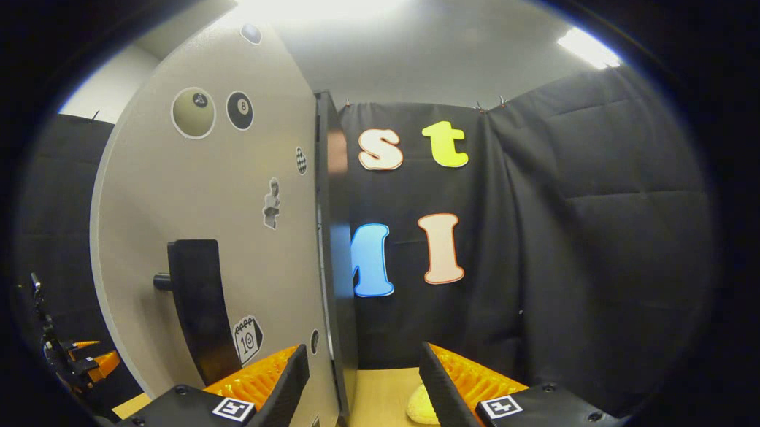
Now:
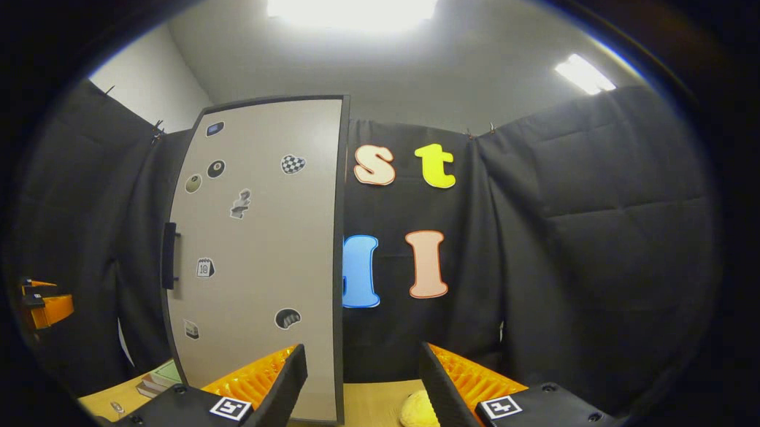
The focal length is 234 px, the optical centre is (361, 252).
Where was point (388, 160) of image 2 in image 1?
[394, 143]
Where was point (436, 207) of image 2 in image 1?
[449, 188]
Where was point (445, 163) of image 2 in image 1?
[456, 141]
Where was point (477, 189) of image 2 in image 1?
[492, 166]
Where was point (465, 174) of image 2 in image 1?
[478, 150]
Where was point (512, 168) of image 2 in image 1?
[533, 144]
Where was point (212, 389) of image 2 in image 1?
on the gripper
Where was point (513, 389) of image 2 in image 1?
on the gripper
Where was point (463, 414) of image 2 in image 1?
on the gripper
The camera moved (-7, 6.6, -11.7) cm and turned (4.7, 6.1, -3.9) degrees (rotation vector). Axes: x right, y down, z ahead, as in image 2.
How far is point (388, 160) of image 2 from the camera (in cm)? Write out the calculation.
Match in image 1: (394, 143)
Lens distortion: too large to triangulate
Estimated depth ≈ 111.9 cm
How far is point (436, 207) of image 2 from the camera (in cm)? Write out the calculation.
Match in image 1: (449, 188)
Lens distortion: too large to triangulate
Estimated depth ≈ 108.0 cm
